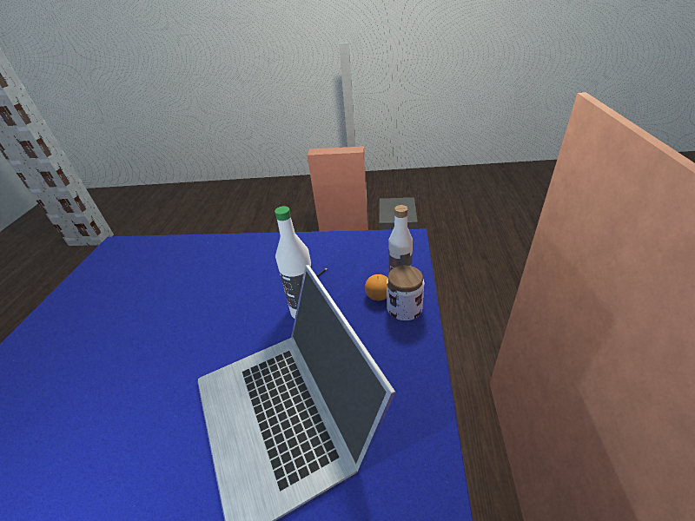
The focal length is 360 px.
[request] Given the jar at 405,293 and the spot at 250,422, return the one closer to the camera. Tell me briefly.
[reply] The spot at 250,422 is the nearer one.
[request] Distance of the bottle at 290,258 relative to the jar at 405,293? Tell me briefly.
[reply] About 26.9 cm apart.
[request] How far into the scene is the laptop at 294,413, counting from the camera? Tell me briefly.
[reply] Its depth is about 70.3 cm.
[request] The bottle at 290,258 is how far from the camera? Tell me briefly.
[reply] That's 78.2 cm.
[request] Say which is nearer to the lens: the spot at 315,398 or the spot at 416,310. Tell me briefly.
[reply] the spot at 315,398
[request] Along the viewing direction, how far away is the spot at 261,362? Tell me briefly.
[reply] That's 80.3 cm.
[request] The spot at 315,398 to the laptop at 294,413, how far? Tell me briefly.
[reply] Roughly 5.0 cm in a straight line.
